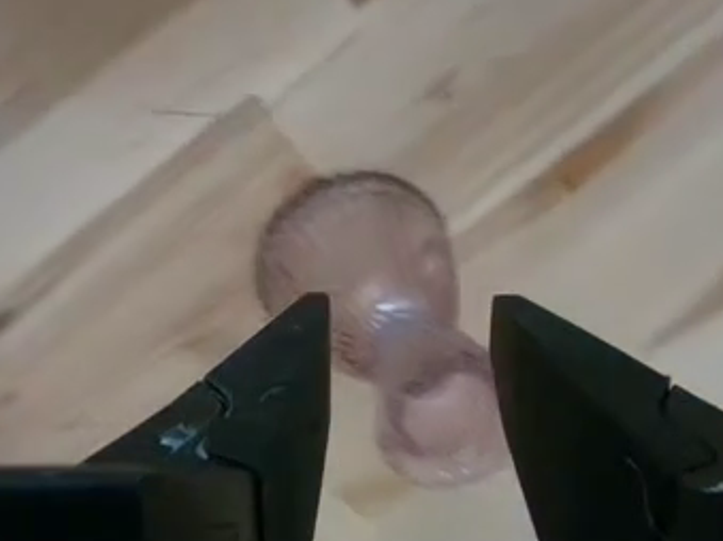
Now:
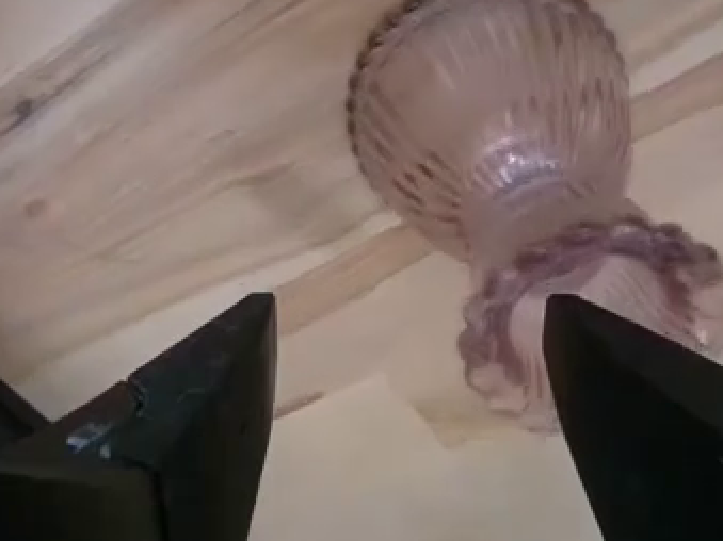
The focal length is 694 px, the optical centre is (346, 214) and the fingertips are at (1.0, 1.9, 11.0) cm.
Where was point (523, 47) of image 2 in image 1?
[376, 224]
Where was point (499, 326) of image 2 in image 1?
[399, 425]
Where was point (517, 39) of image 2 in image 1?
[370, 219]
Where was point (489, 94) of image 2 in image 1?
[359, 259]
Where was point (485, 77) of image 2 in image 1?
[353, 248]
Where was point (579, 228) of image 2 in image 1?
[436, 355]
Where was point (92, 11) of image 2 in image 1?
[55, 239]
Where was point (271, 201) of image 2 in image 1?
[206, 357]
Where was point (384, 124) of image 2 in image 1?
[286, 289]
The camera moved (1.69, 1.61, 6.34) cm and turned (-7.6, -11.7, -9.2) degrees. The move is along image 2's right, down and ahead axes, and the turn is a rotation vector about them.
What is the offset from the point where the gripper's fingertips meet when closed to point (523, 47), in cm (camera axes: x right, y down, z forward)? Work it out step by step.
In image 1: (376, 224)
Lens distortion: small
With the camera's turn undone = (376, 224) rotated by (7.6, 11.7, 9.2) degrees = (527, 147)
Disparity in y = 147 - 47 = 100 px
Pixels from centre = 147 - 214 = -67 px
Depth = (focal length * move down - pixels from centre * move ahead) / disparity = (694 * 1.61 - (-67) * 6.34) / 100 = (1117.34 - (-424.78)) / 100 = 1542.12 / 100 = 15.4 cm
Right of the camera = (x - centre x) * depth / focal length = (523 - 346) * 15.4 / 694 = 3.9 cm
Down from the camera = (y - centre y) * depth / focal length = (47 - 214) * 15.4 / 694 = -3.7 cm
From the fingertips = (right, down, depth) - fingertips = (3.9, -3.7, 15.4) - (1.0, 1.9, 11.0) = (2.9, -5.6, 4.4) cm
Is that point where the fingertips would close? no
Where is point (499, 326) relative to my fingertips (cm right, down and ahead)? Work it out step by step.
In image 1: (399, 425)
Lens distortion: small
With the camera's turn undone = (399, 425) rotated by (7.6, 11.7, 9.2) degrees = (514, 350)
Disparity in y = 350 - 326 = 24 px
Pixels from centre = 350 - 214 = 136 px
Depth = (focal length * move down - pixels from centre * move ahead) / disparity = (694 * 1.61 - 136 * 6.34) / 24 = (1117.34 - 862.24) / 24 = 255.1 / 24 = 10.6 cm
Right of the camera = (x - centre x) * depth / focal length = (499 - 346) * 10.6 / 694 = 2.3 cm
Down from the camera = (y - centre y) * depth / focal length = (326 - 214) * 10.6 / 694 = 1.7 cm
From the fingertips = (right, down, depth) - fingertips = (2.3, 1.7, 10.6) - (1.0, 1.9, 11.0) = (1.3, -0.2, -0.4) cm
Is that point where the fingertips would close? yes
